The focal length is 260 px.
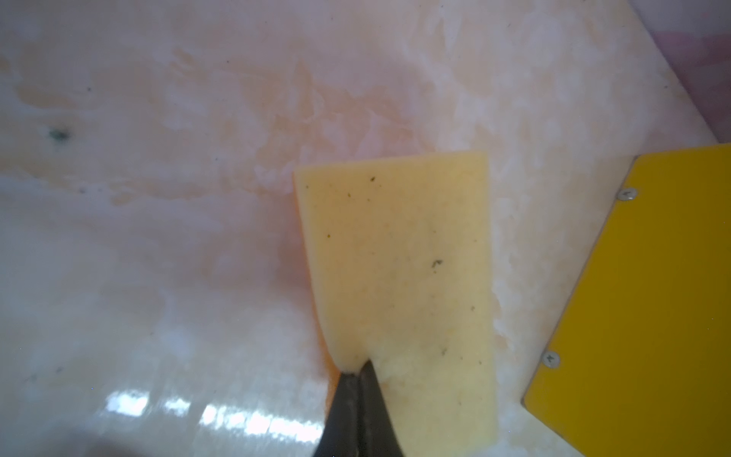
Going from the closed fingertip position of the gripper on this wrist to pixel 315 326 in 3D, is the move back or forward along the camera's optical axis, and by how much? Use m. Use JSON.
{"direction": "forward", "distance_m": 0.028}

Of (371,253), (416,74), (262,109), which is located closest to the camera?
(371,253)

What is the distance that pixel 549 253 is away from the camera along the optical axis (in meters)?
0.174

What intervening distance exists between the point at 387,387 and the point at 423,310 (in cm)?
2.9

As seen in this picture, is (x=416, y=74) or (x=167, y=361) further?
(x=416, y=74)

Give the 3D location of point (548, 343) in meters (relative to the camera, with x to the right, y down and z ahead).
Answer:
(0.137, 0.076, 0.182)

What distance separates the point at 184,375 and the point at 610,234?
27.2 centimetres

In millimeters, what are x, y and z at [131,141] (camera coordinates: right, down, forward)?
(-81, -29, 93)

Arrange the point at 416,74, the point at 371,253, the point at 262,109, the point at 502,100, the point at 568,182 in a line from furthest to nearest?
the point at 568,182, the point at 502,100, the point at 416,74, the point at 262,109, the point at 371,253

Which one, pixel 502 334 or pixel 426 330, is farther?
pixel 502 334

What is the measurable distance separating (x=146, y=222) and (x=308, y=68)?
0.087 meters

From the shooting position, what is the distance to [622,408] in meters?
0.138

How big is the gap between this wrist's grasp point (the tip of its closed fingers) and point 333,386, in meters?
0.011

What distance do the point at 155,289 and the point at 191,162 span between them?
48 millimetres

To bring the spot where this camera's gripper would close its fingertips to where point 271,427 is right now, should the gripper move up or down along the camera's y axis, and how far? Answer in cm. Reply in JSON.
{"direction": "down", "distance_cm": 3.6}

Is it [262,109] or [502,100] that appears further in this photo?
[502,100]

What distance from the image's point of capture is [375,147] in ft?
0.409

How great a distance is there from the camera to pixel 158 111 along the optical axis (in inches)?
3.72

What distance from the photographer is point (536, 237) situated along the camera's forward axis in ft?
0.554

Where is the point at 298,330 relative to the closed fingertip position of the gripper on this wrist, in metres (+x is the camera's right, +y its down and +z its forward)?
(-0.026, -0.006, 0.026)

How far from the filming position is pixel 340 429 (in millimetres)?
64

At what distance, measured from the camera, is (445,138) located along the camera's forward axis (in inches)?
5.42

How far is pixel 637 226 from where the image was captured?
0.174 m

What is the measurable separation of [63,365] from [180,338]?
0.119 ft

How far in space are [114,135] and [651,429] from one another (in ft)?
0.876

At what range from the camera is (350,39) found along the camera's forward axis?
116mm

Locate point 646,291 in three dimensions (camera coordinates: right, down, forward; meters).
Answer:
(0.176, 0.036, 0.154)
